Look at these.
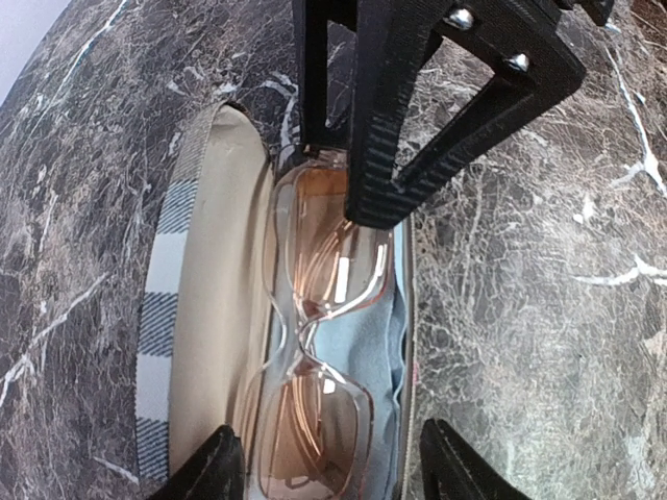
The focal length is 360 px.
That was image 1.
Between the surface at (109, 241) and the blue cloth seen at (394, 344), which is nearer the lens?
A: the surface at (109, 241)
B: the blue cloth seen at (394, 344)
B: the blue cloth seen at (394, 344)
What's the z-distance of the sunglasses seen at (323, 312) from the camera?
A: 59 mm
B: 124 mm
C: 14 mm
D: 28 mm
B: 124 mm
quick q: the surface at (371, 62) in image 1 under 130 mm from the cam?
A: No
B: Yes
B: Yes
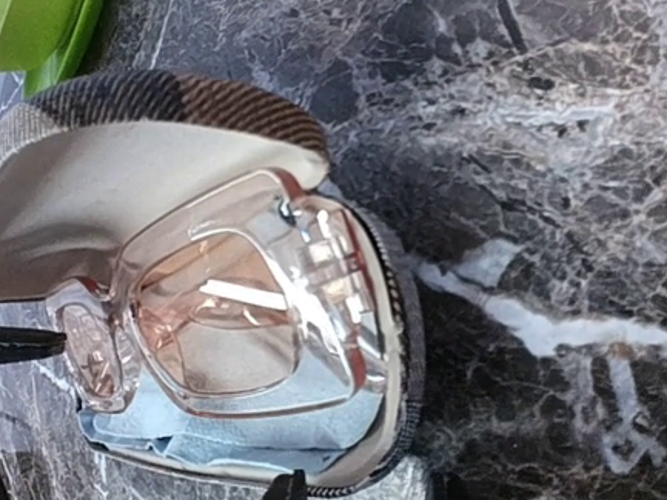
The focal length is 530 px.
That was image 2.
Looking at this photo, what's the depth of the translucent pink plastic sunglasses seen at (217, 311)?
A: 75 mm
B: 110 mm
B: 110 mm
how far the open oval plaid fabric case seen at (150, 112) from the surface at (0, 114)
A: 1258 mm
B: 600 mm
B: 600 mm
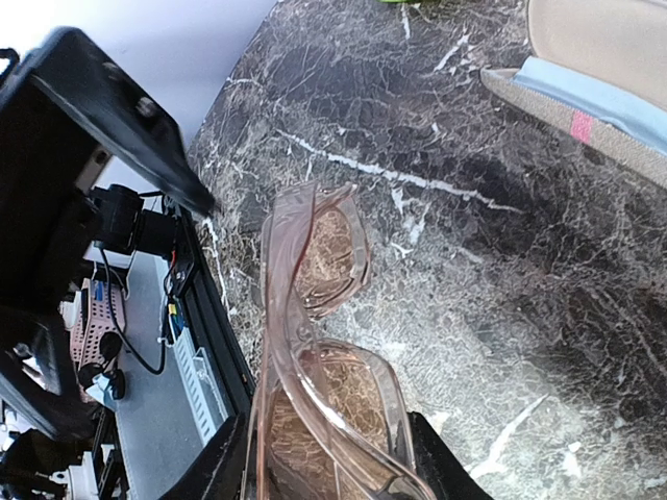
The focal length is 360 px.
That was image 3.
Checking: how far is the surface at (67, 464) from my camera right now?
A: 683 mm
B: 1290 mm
A: 683 mm
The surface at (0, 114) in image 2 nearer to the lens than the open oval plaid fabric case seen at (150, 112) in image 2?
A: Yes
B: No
B: No
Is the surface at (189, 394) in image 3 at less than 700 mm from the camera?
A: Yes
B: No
A: Yes
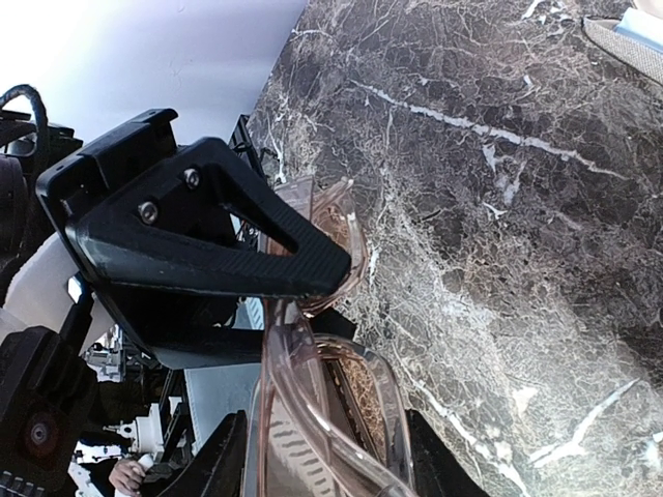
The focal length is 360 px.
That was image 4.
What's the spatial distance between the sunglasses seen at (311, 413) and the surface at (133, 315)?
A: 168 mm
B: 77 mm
B: 77 mm
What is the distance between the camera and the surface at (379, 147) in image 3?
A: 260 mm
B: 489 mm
A: 260 mm
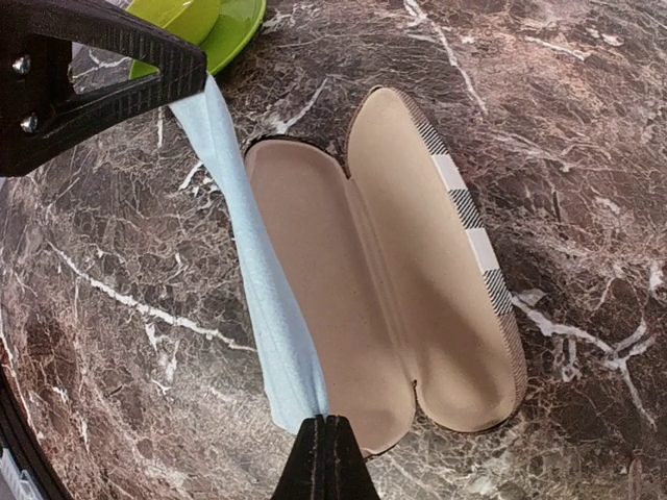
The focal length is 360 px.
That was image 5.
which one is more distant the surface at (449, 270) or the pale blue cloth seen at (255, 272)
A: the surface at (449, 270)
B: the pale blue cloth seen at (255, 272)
A: the surface at (449, 270)
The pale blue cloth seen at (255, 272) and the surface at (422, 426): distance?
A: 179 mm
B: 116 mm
B: 116 mm
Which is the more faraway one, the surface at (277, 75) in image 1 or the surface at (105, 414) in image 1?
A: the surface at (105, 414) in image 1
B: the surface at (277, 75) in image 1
B: the surface at (277, 75) in image 1
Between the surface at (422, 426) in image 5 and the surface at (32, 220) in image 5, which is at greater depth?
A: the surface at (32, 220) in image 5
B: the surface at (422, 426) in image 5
A: the surface at (32, 220) in image 5
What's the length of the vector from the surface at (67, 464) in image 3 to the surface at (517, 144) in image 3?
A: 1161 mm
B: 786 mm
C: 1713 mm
A: 1161 mm
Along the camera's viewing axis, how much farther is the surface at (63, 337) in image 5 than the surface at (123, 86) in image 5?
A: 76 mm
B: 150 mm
B: 150 mm
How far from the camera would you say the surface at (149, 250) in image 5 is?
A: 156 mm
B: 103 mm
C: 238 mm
C: 238 mm
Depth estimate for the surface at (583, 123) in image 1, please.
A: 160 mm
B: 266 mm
A: 160 mm
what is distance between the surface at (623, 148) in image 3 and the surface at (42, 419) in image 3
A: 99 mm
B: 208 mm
B: 208 mm
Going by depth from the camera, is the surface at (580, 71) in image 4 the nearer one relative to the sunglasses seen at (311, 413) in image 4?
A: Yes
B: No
B: No
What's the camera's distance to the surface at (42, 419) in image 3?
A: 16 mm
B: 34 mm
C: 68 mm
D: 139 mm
C: 68 mm
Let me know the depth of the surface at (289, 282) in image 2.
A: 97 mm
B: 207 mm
A: 97 mm
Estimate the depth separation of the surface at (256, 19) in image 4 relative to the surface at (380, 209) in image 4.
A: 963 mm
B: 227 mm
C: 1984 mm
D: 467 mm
B: 227 mm
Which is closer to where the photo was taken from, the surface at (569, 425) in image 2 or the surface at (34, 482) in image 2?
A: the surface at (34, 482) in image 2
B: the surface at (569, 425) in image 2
B: the surface at (569, 425) in image 2
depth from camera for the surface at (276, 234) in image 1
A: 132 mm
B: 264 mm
A: 132 mm
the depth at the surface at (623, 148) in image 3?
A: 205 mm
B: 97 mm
B: 97 mm
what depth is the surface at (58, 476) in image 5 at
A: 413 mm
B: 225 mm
B: 225 mm
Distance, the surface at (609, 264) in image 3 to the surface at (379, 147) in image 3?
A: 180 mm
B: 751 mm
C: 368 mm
A: 180 mm
